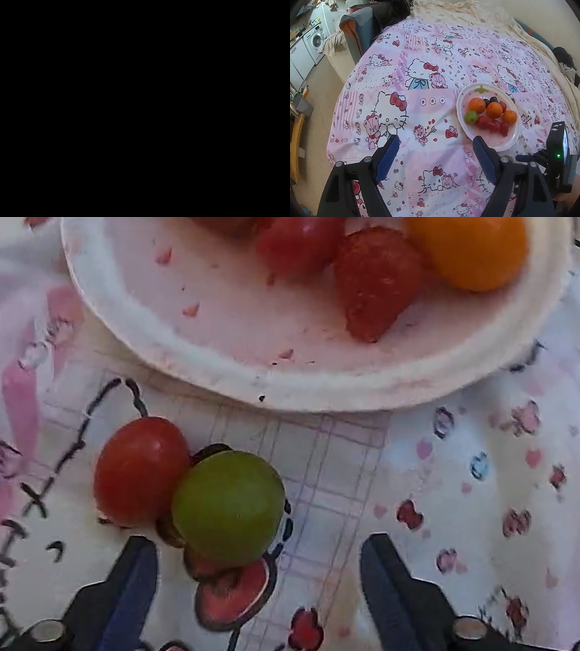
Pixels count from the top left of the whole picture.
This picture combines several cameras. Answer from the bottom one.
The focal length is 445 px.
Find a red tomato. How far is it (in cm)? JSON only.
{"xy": [142, 470], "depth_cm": 12.6}
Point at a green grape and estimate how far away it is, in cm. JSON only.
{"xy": [228, 505], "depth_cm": 11.8}
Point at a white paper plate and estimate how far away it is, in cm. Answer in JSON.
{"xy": [148, 313], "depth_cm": 14.1}
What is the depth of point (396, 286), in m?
0.131
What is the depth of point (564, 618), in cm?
10.1
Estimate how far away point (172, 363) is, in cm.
12.7
